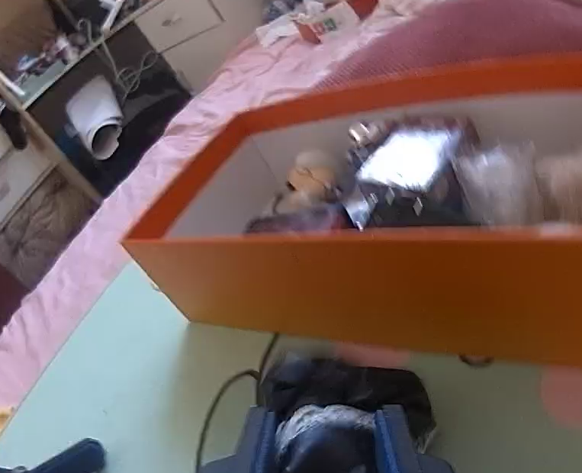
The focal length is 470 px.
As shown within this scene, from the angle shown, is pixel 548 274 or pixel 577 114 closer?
pixel 548 274

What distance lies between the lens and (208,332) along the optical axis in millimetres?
269

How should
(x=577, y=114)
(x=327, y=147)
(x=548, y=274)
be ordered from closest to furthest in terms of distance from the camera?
(x=548, y=274) → (x=577, y=114) → (x=327, y=147)

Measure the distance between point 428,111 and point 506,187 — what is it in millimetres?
76

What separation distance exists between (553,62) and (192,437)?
0.257 m

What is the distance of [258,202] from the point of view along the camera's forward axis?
32.1 cm

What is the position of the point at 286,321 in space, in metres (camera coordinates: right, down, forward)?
(-0.002, 0.041, 0.225)

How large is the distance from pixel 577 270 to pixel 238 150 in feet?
0.787

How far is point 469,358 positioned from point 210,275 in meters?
0.124

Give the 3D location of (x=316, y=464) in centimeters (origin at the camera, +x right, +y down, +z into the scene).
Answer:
(0.6, 5.3, 9.9)

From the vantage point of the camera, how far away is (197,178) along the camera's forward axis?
29.2cm

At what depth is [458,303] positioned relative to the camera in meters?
0.155

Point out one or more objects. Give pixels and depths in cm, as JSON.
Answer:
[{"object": "orange box", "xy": [438, 292], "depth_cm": 15.5}]

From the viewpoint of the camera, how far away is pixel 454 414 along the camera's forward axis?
16.3 centimetres

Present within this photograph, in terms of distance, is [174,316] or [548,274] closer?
[548,274]

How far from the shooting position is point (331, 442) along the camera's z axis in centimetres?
10.3

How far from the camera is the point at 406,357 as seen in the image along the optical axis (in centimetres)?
19.4

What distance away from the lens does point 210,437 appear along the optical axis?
0.213m
